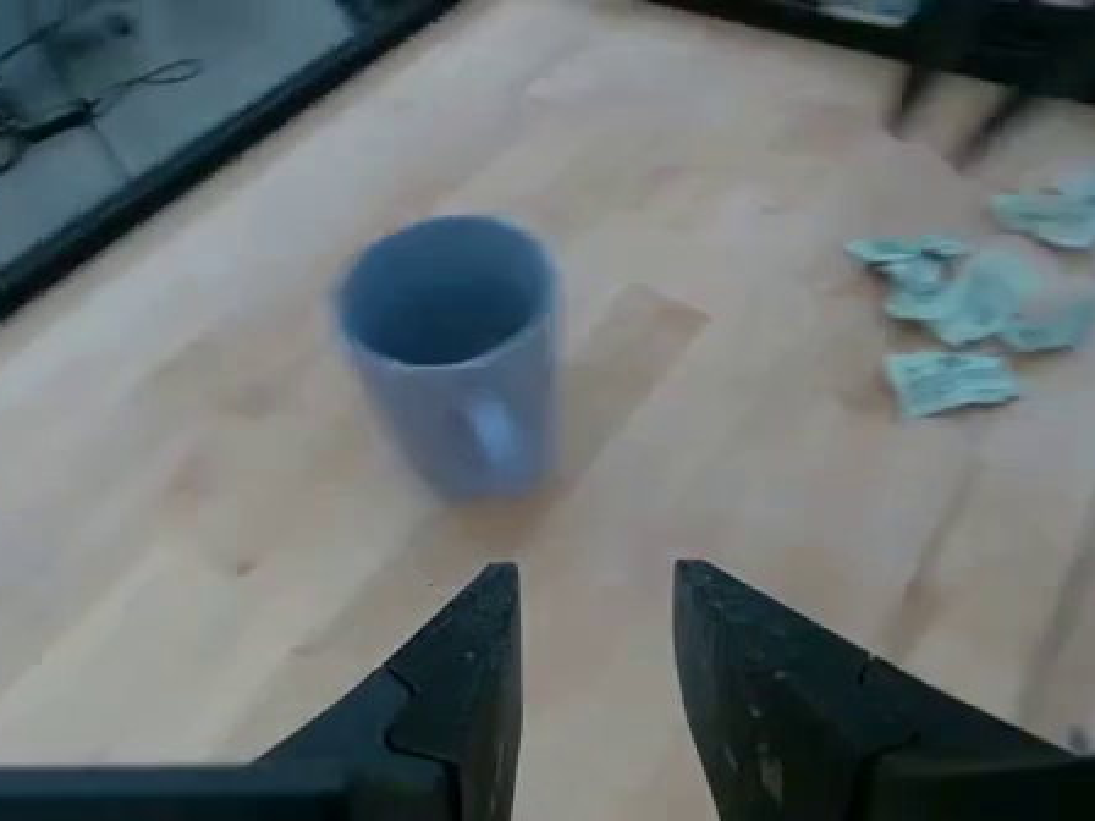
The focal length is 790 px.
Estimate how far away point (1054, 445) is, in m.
0.347
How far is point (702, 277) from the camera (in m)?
0.435
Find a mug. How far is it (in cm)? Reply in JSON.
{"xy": [448, 291], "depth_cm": 34.0}
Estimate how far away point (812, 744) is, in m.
0.067
